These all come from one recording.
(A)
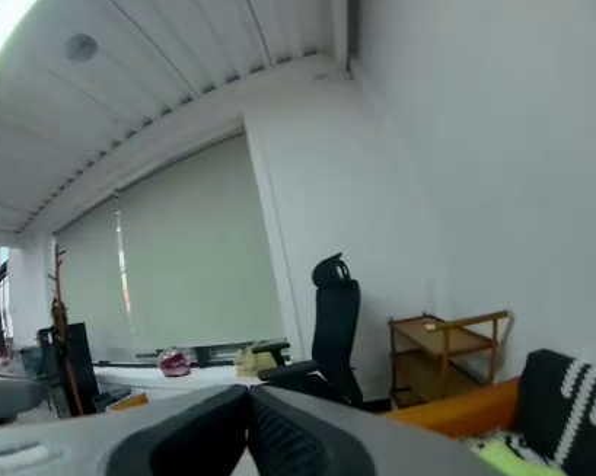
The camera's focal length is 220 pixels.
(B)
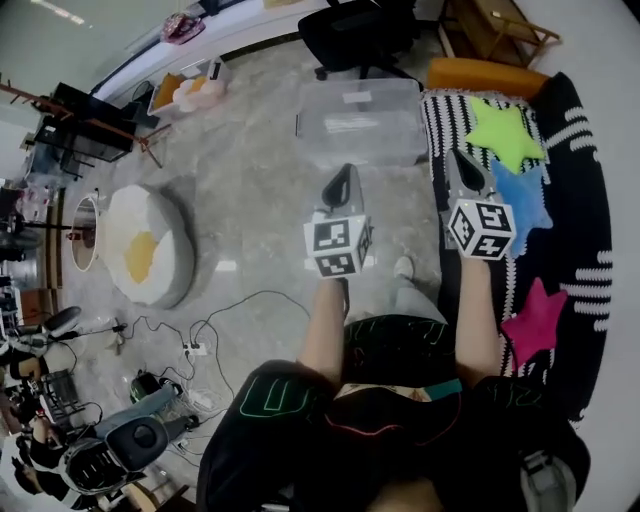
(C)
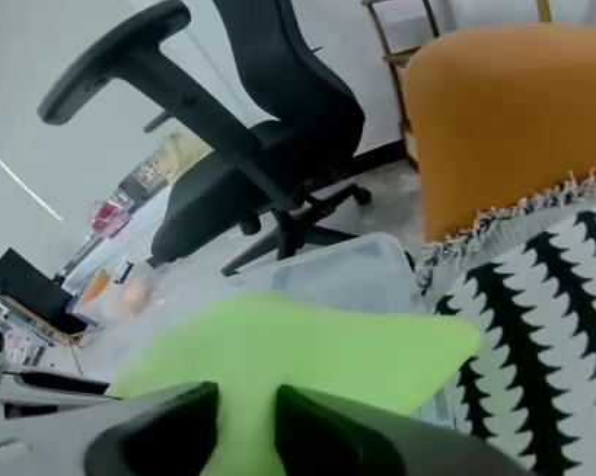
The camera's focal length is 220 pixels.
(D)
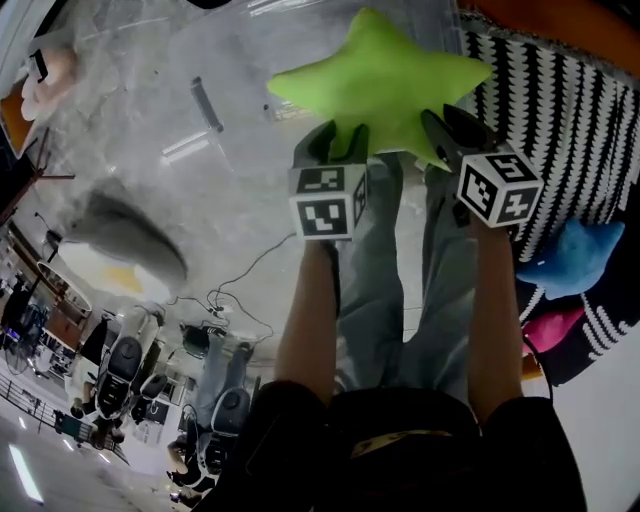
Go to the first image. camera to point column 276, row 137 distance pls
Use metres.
1.81 metres
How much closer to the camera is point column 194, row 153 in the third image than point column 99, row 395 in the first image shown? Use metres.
0.21 metres
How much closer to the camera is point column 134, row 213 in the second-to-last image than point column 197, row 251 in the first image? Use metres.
0.51 metres
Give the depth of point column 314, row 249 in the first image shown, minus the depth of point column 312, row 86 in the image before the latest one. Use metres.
1.17 metres
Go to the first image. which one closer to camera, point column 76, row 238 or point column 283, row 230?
Point column 283, row 230
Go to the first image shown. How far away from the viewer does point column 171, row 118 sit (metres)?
2.00 metres
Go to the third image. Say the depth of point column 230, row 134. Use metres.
0.30 metres
